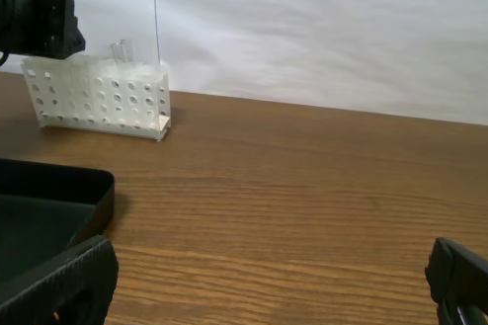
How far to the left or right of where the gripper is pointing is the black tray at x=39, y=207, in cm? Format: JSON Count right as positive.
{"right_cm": -24.4}
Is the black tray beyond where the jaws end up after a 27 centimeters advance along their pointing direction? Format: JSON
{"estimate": false}
